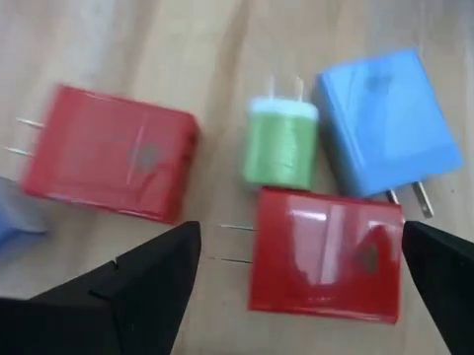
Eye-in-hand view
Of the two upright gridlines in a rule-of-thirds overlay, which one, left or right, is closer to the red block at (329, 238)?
right

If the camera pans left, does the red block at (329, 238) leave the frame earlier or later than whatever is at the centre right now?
earlier

